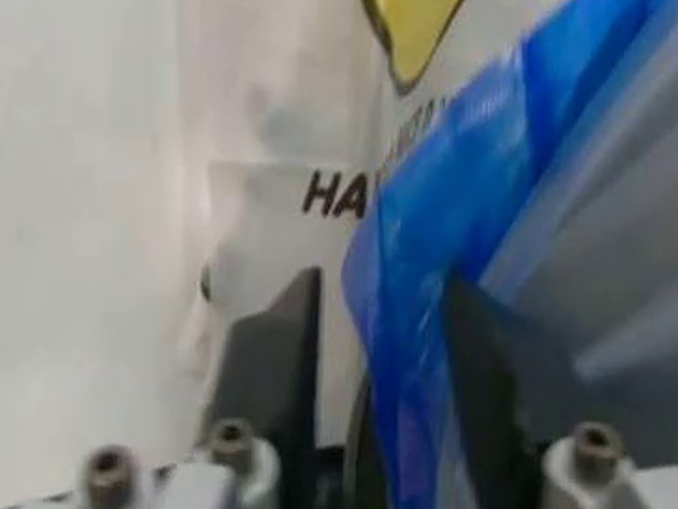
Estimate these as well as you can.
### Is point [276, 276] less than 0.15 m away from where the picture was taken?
No.

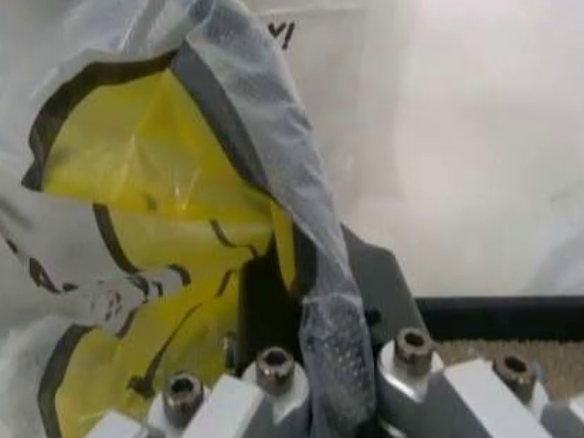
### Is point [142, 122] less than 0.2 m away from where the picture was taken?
Yes.

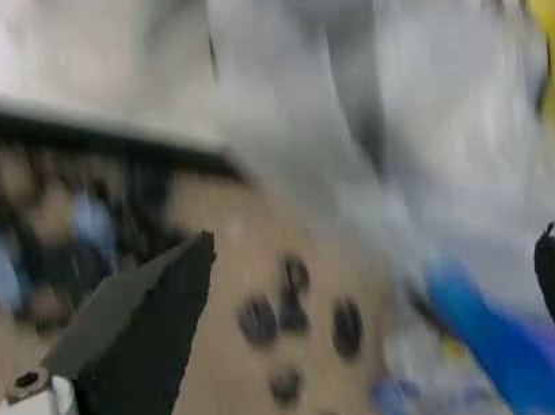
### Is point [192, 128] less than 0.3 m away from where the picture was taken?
No.

